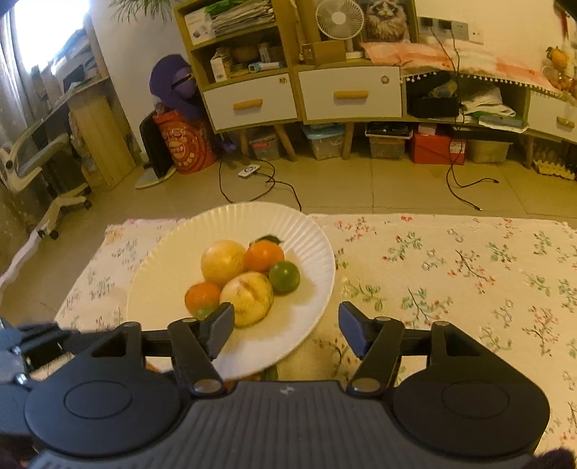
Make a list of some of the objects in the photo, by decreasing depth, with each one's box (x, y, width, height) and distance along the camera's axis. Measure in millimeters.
red bucket: [154, 110, 62, 64], 1156 mm
clear plastic storage box: [250, 127, 30, 34], 1090 mm
clear plastic storage box: [302, 124, 43, 36], 1018 mm
clear plastic storage box: [365, 122, 47, 37], 932 mm
wooden cabinet: [203, 73, 95, 59], 899 mm
red box: [410, 132, 56, 33], 884 mm
clear plastic storage box: [466, 140, 46, 23], 827 mm
wooden cabinet: [298, 66, 104, 55], 793 mm
brown cardboard box: [303, 40, 43, 26], 737 mm
white plate: [127, 202, 208, 178], 261 mm
yellow round fruit: [201, 240, 45, 47], 253 mm
orange tangerine: [244, 240, 41, 35], 242 mm
orange tangerine: [184, 282, 37, 33], 234 mm
green lime: [269, 261, 31, 33], 225 mm
yellow round fruit: [220, 272, 54, 55], 210 mm

